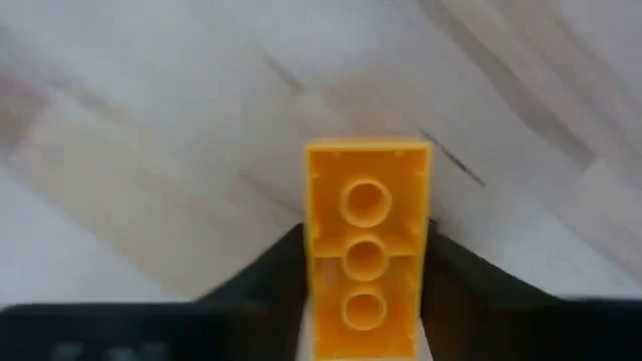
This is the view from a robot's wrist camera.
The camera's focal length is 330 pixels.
* **the orange block @ (366, 231) depth (from camera):** 3.4 in.
* **foreground pick, the spot at (395, 225) vs the spot at (550, 268):** The spot at (395, 225).
* **the spot at (533, 260) z distance from camera:** 4.2 in.
* **the orange block @ (366, 231) distance from the spot at (550, 268):** 2.7 in.
* **farther from lens, the spot at (398, 23) or the spot at (485, 319):** The spot at (398, 23).
* **the spot at (178, 90) observed depth:** 3.8 in.
